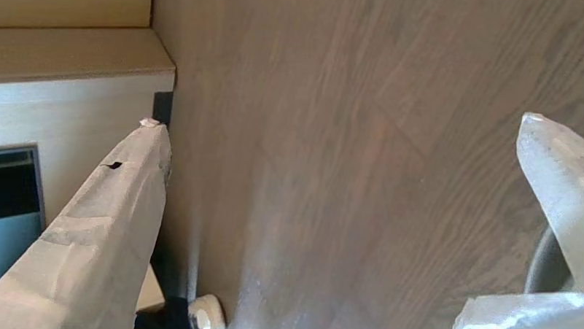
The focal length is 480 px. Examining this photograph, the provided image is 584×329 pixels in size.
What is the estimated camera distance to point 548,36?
0.463 m

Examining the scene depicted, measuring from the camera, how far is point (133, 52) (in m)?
1.413

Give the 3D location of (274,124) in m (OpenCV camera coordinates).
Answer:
(-0.036, -0.082, 0.963)

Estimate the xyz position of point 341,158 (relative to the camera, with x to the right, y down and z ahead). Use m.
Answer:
(0.082, -0.010, 0.788)

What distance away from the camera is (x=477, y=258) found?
22.67 inches

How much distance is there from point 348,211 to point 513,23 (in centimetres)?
40.3

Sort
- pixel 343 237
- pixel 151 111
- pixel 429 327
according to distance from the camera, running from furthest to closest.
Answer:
pixel 151 111 → pixel 343 237 → pixel 429 327

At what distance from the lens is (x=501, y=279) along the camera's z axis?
1.809ft

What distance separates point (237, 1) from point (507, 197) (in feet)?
2.388

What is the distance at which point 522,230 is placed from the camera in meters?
0.518

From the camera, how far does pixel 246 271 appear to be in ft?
3.965

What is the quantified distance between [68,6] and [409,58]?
113.0cm

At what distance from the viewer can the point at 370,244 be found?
75.1cm

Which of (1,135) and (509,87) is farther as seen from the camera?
(1,135)

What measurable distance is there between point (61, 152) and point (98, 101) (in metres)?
0.209

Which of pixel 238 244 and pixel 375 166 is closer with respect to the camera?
pixel 375 166

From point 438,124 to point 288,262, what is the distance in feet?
1.697

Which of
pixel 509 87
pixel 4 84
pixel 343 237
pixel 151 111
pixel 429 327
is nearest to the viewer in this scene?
pixel 509 87

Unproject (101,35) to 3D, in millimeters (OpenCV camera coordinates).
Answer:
(-571, -388, 1423)

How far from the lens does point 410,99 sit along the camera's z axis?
2.083ft

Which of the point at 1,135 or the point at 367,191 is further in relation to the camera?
the point at 1,135

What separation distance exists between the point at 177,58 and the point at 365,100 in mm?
861

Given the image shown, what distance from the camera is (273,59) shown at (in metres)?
0.931
